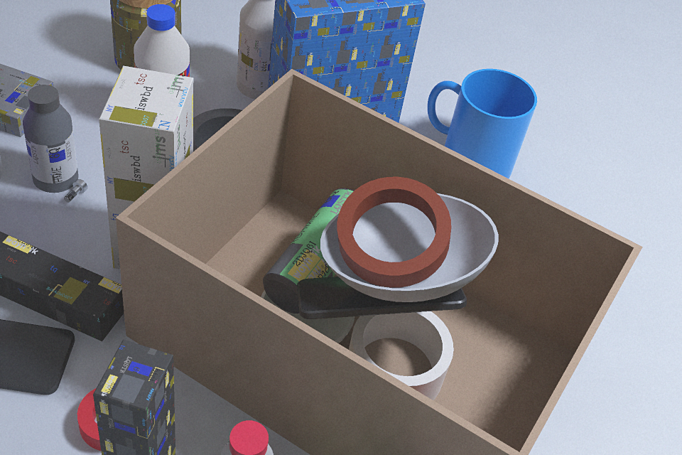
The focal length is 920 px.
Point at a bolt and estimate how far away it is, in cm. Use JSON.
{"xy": [77, 189], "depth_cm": 99.4}
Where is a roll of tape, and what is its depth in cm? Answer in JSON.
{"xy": [401, 195], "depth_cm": 84.5}
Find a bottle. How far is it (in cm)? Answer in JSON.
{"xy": [50, 141], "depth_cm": 94.5}
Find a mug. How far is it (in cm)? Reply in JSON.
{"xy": [484, 128], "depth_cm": 102.2}
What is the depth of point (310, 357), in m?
0.729
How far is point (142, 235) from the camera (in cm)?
75.8
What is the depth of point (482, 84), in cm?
107.7
